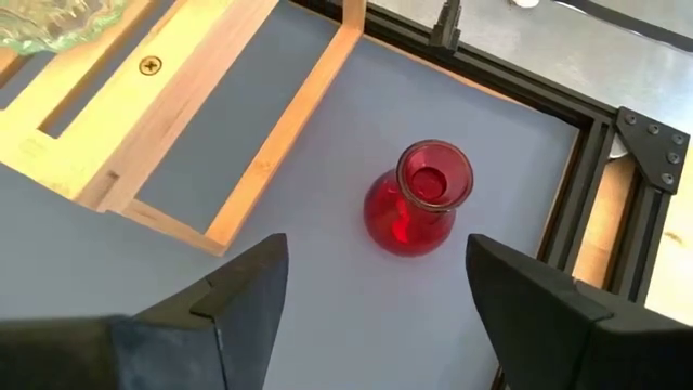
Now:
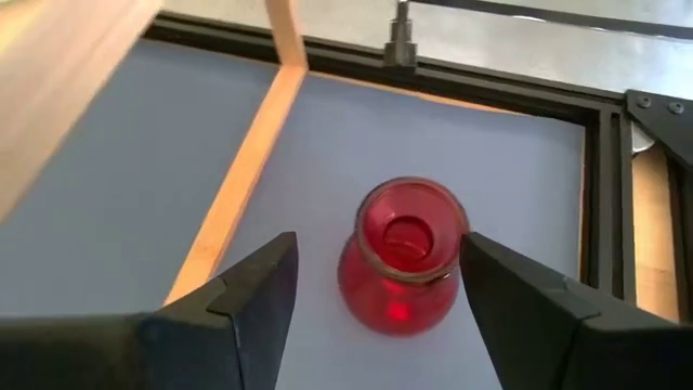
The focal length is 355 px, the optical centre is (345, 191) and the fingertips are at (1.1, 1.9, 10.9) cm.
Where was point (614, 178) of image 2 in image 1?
[588, 174]
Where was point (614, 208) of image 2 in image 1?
[580, 198]
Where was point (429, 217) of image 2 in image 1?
[447, 172]
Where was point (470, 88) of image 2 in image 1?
[496, 78]
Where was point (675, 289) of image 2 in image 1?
[606, 264]
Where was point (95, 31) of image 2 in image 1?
[250, 12]
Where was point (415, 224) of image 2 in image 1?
[435, 174]
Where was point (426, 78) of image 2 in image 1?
[462, 62]
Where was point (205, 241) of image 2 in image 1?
[261, 160]
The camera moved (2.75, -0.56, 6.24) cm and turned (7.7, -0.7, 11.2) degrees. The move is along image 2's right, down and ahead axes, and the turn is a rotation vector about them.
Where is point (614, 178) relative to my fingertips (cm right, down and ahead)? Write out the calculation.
Match in image 1: (588, 174)
Lens distortion: small
Without the rotation = (588, 174) rotated by (-7.7, 0.7, -11.2) degrees = (590, 174)
Shift in x = 590 - 614 = -24 px
Pixels from centre = 590 - 345 = 245 px
Depth = (focal length * move right - pixels from centre * move ahead) / shift = (355 * 2.75 - 245 * 6.24) / (-24) = (976.25 - 1528.8) / (-24) = -552.55 / (-24) = 23.0 cm
Right of the camera ≈ 17.6 cm
Down from the camera ≈ -0.9 cm
From the fingertips = (right, down, depth) - fingertips = (17.6, -0.9, 23.0) - (1.1, 1.9, 10.9) = (16.5, -2.8, 12.1) cm
Between the fingers? no
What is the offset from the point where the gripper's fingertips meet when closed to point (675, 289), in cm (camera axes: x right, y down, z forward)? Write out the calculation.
Match in image 1: (606, 264)
Lens distortion: small
Without the rotation = (606, 264) rotated by (-7.7, 0.7, -11.2) degrees = (634, 261)
Shift in x = 634 - 675 = -41 px
Pixels from centre = 634 - 345 = 289 px
Depth = (focal length * move right - pixels from centre * move ahead) / shift = (355 * 2.75 - 289 * 6.24) / (-41) = (976.25 - 1803.36) / (-41) = -827.11 / (-41) = 20.2 cm
Right of the camera = (x - centre x) * depth / focal length = (675 - 345) * 20.2 / 355 = 18.8 cm
Down from the camera = (y - centre y) * depth / focal length = (289 - 191) * 20.2 / 355 = 5.6 cm
From the fingertips = (right, down, depth) - fingertips = (18.8, 5.6, 20.2) - (1.1, 1.9, 10.9) = (17.7, 3.7, 9.3) cm
Between the fingers? no
